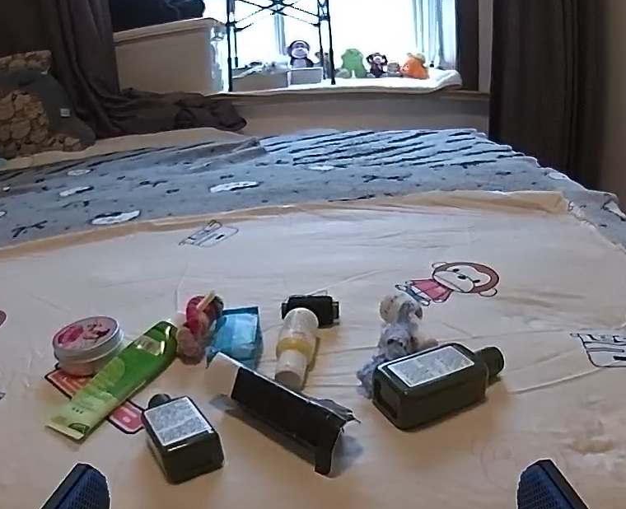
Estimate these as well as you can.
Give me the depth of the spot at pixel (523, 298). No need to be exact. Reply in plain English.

The estimated depth of the spot at pixel (523, 298) from the camera is 50 centimeters.

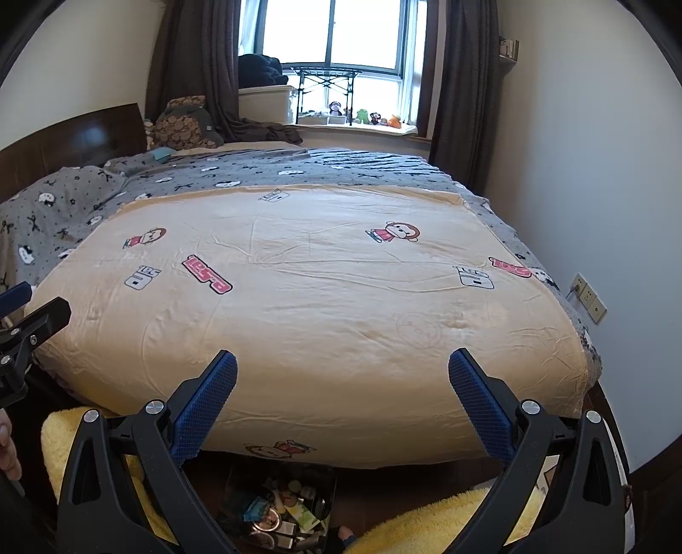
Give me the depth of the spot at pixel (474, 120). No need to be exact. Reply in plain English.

The estimated depth of the spot at pixel (474, 120) from the camera is 136 centimeters.

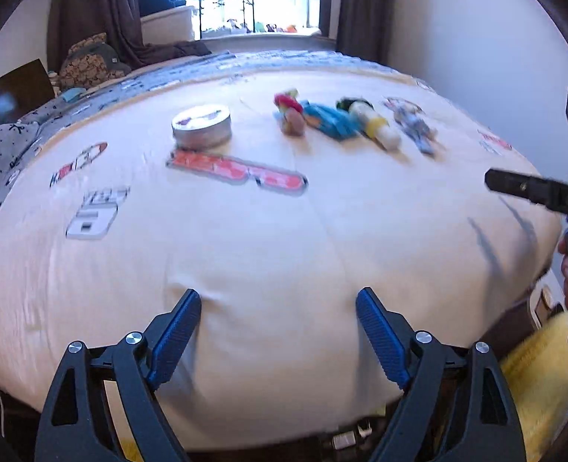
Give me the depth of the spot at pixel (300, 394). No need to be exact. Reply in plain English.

The estimated depth of the spot at pixel (300, 394) from the camera is 9 centimeters.

